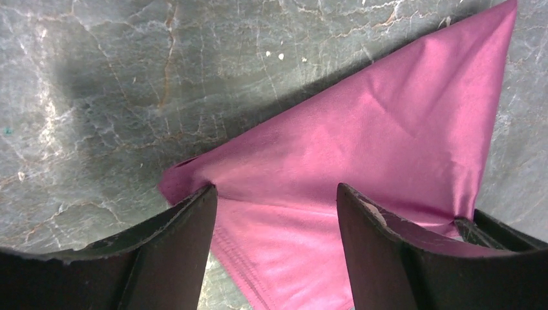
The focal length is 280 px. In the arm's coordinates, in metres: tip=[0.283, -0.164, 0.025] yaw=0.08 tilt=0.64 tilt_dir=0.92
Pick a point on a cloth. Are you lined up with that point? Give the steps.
Cloth: pixel (389, 134)
Spot straight below the gripper: (262, 178)
Error right in the image ≈ 0.099 m
Error up in the image ≈ 0.011 m
Image right, in the arm's axes = (cos(yaw), sin(yaw)) = (cos(0.08), sin(0.08)) = (0.997, 0.080)
Image up, in the arm's axes = (-sin(yaw), cos(yaw)) = (-0.080, 0.997)
Move = error right × image right + error up × image up = 0.099 × (0.997, 0.080) + 0.011 × (-0.080, 0.997) = (0.098, 0.019) m
New position = tip + move = (0.283, -0.164) + (0.098, 0.019) = (0.381, -0.145) m
Distance to move = √(0.098² + 0.019²) = 0.100 m
Lined up (within 0.02 m)? 0.100 ≥ 0.02, so no
